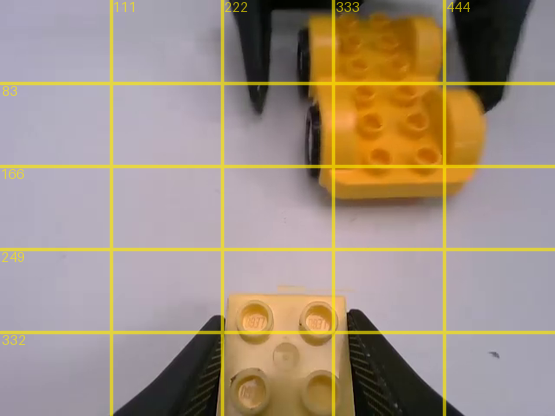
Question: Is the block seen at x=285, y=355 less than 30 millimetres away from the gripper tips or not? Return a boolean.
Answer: true

